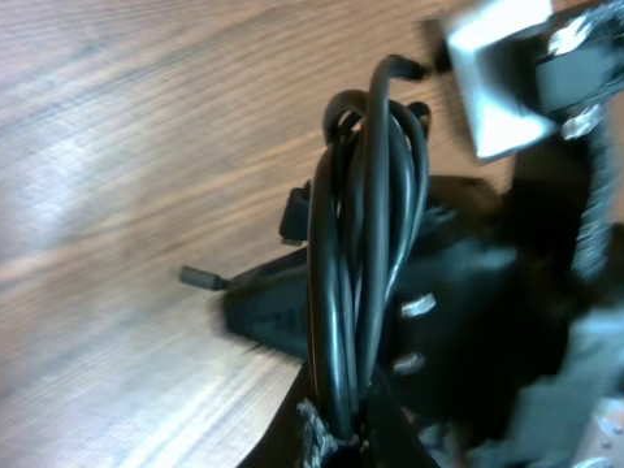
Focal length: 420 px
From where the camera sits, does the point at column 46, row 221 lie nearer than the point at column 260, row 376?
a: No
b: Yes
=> b: Yes
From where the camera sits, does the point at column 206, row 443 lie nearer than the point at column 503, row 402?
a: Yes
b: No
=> b: No
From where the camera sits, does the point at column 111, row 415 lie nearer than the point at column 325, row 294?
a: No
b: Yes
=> a: No
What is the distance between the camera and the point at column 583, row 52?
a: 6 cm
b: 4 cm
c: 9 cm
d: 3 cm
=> c: 9 cm
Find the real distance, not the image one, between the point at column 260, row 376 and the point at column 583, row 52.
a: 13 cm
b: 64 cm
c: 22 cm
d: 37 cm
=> d: 37 cm
